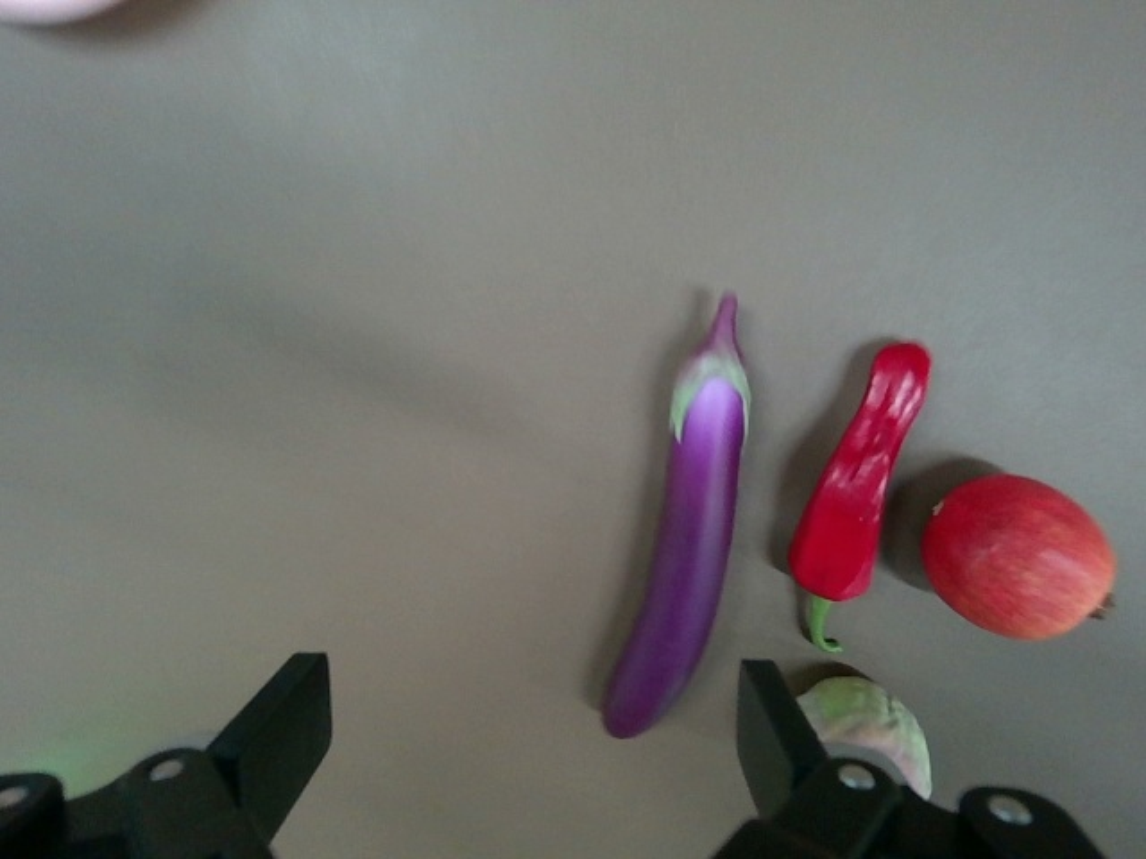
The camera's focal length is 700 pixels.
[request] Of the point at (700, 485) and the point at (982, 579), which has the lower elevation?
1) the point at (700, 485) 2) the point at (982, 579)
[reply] 1
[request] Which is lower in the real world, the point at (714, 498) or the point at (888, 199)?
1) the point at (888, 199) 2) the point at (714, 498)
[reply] 1
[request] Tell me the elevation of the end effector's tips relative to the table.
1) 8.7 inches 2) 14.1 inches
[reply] 1
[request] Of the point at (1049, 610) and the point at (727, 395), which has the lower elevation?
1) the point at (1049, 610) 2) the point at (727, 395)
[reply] 2
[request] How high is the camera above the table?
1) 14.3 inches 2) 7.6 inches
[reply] 1
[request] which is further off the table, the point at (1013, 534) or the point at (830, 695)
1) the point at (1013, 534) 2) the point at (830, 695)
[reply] 1
